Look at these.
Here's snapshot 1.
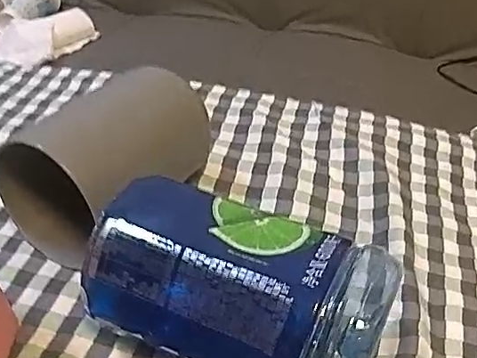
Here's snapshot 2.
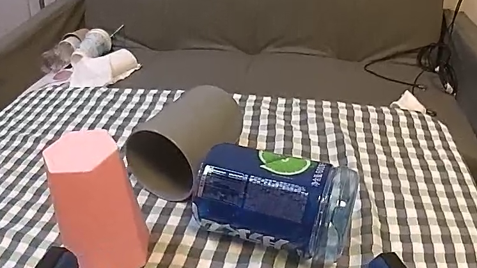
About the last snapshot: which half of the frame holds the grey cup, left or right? Left
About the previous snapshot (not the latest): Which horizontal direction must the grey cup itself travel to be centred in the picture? Right
